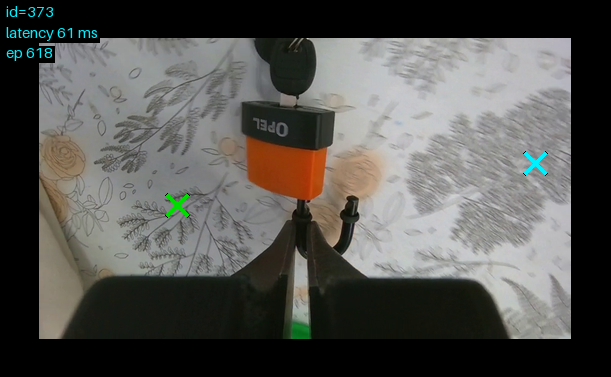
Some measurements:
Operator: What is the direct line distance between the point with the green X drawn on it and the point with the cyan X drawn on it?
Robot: 20.9cm
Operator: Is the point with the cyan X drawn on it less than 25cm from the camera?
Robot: yes
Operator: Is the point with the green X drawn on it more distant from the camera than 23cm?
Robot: no
